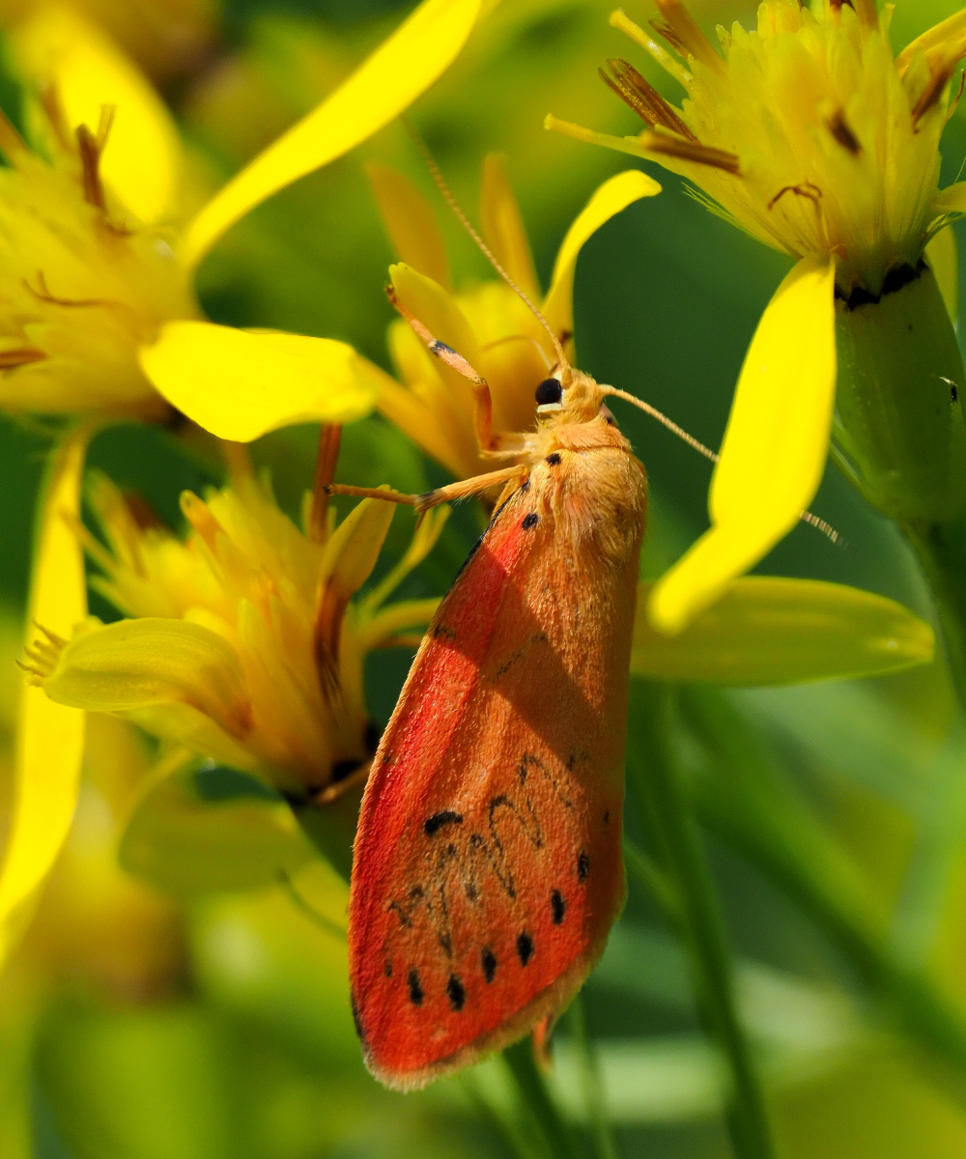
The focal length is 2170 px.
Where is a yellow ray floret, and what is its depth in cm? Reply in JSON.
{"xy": [765, 444], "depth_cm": 4.0}
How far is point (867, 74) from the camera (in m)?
0.044
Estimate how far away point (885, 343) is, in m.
0.044
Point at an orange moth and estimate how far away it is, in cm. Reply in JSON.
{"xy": [504, 751], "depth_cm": 4.6}
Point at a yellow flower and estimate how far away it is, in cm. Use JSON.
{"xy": [241, 630], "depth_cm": 4.7}
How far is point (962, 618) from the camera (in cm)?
4.6
